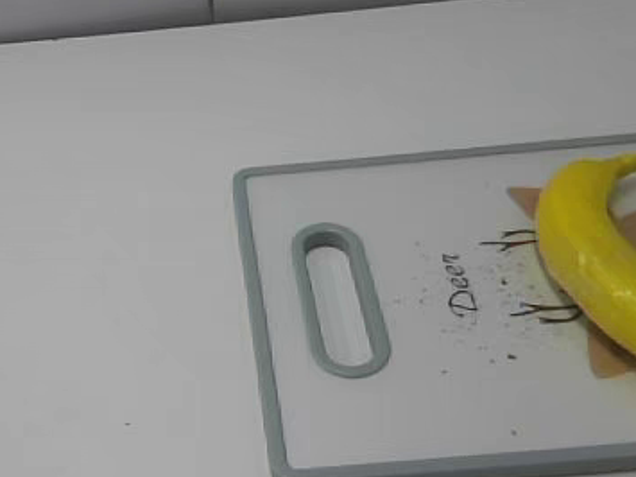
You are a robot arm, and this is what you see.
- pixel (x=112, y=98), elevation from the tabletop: 0.0 cm
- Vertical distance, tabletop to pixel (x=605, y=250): 4.1 cm
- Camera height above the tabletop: 34.8 cm
